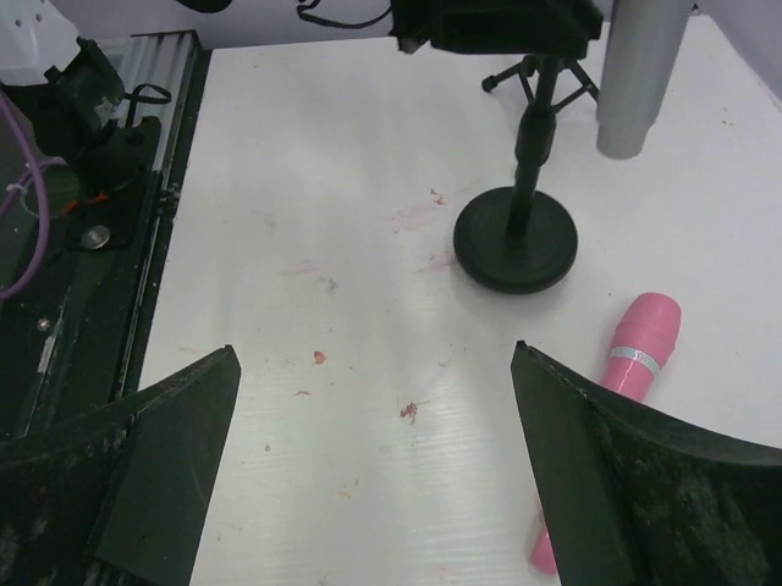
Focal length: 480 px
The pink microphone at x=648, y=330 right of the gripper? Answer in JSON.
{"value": true}
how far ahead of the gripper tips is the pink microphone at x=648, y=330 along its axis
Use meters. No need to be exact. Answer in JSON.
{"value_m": 0.14}
